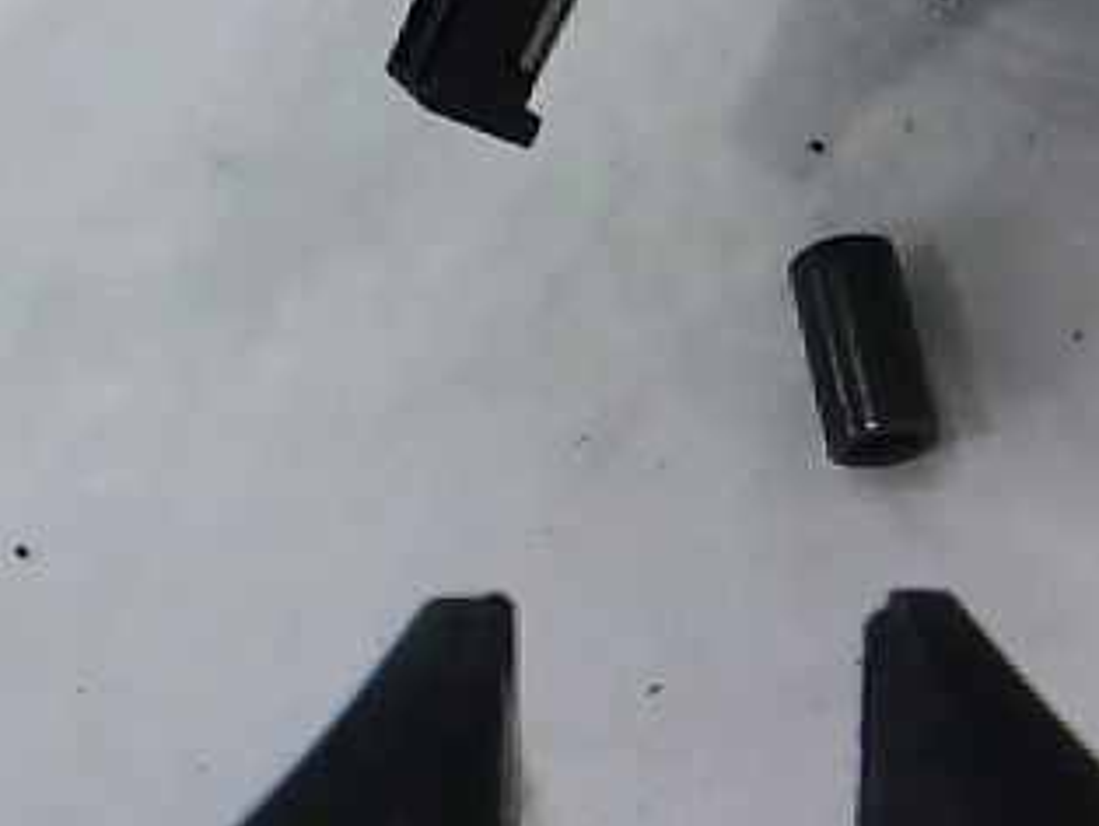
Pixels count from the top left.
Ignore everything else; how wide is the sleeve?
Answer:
1.8 centimeters.
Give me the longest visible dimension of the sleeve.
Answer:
3.8 centimeters.
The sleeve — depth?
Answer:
26.6 centimeters.
